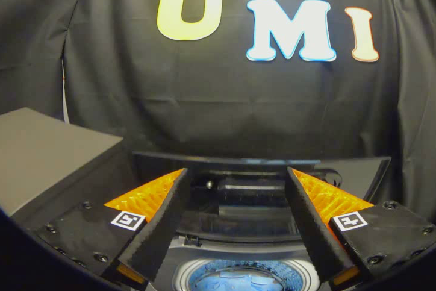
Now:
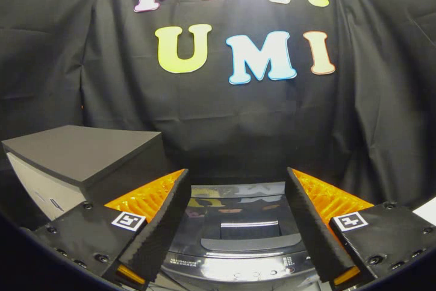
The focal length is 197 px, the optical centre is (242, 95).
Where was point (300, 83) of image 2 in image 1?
[338, 69]
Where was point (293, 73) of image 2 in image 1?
[332, 55]
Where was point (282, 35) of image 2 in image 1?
[320, 5]
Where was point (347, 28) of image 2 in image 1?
[392, 12]
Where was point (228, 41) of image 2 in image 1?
[250, 4]
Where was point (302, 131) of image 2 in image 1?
[330, 129]
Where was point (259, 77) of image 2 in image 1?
[288, 54]
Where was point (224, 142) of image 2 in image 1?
[231, 136]
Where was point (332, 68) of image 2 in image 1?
[375, 56]
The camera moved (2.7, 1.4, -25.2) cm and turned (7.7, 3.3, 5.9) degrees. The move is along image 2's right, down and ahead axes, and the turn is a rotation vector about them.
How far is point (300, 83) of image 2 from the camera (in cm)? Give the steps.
Same point in image 1: (338, 69)
Lens distortion: too large to triangulate
Estimated depth: about 103.8 cm
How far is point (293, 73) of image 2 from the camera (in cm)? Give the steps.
Same point in image 1: (332, 55)
Lens distortion: too large to triangulate
Estimated depth: about 103.4 cm
